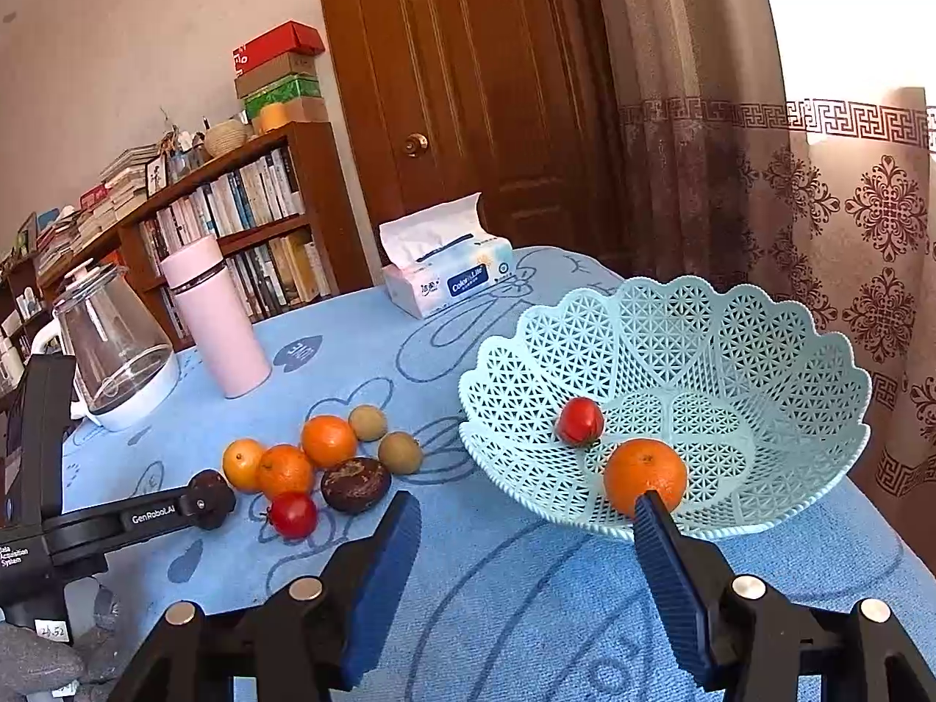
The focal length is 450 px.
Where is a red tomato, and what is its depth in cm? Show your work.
Location: (580, 420)
Opposite edges: (580, 396), (580, 446)
Apparent size = 446 - 396 = 50 px
True size ~ 2.8 cm
Depth = focal length * true size / apparent size = 450 * 2.8 / 50 = 25.2 cm
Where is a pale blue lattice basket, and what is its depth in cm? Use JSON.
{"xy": [676, 294], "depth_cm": 30.2}
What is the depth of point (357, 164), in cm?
119.9
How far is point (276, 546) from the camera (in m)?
0.229
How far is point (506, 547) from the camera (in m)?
0.211
